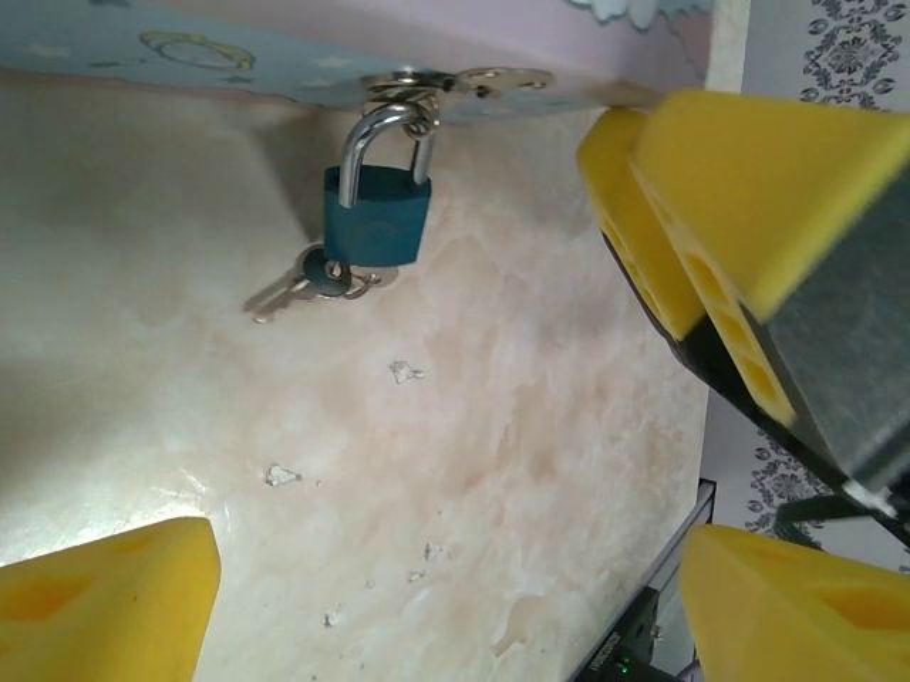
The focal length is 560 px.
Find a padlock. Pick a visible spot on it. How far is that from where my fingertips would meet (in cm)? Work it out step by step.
Where the fingertips would meet: at (450, 549), depth ≈ 9.4 cm
Padlock: at (377, 205), depth ≈ 12.9 cm
Forward = object depth - fingertip depth = 12.9 - 9.4 = 3.5 cm
Right of the fingertips ≈ -1.7 cm
Down from the fingertips ≈ -6.7 cm
Total distance = √(forward² + right² + down²) = √(3.5² + (-1.7)² + (-6.7)²) = 7.7 cm
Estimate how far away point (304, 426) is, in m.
0.152
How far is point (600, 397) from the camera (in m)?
0.317
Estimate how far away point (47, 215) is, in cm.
9.9
